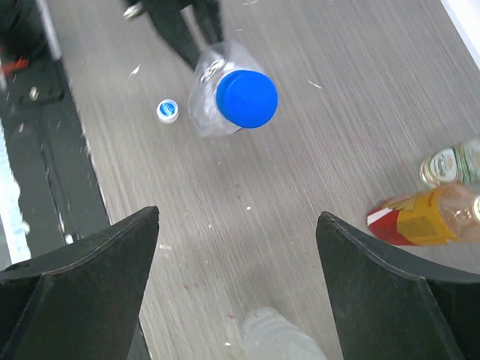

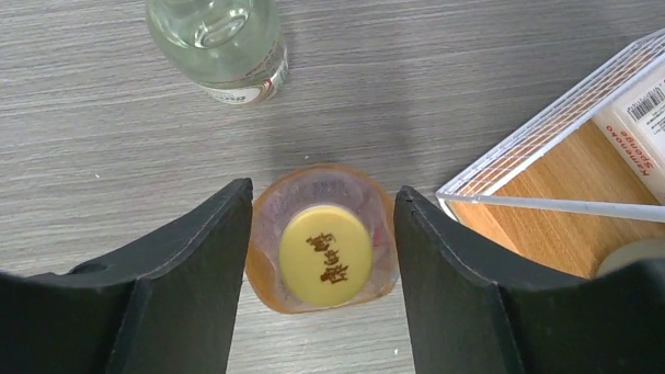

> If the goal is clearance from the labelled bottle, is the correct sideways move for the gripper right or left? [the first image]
left
